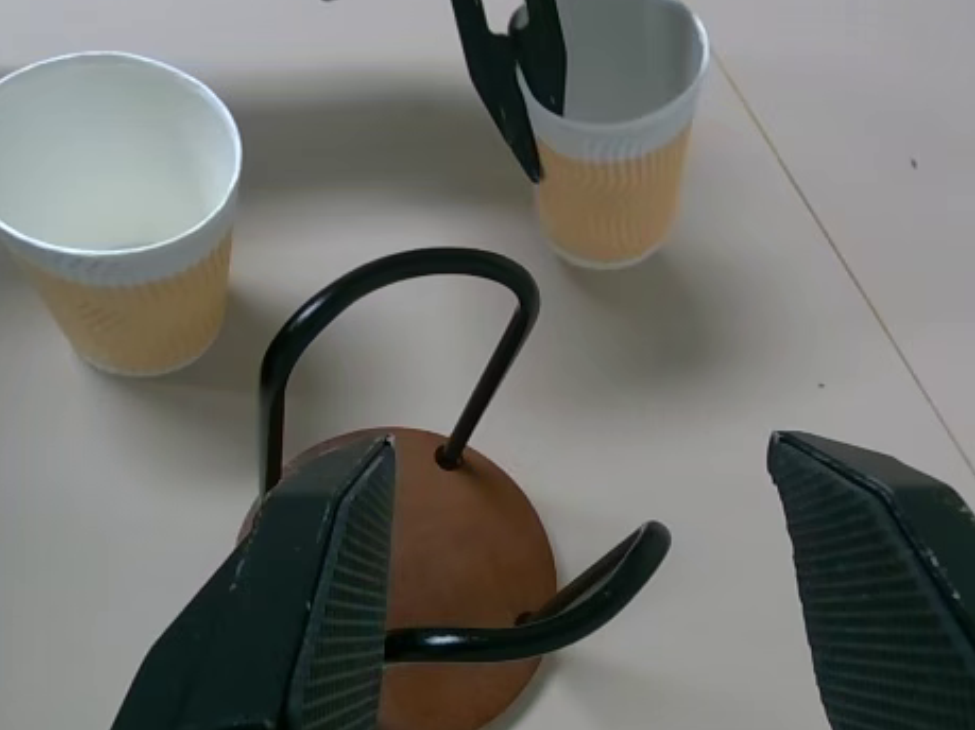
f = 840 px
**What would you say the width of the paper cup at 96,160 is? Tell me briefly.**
0.074 metres wide.

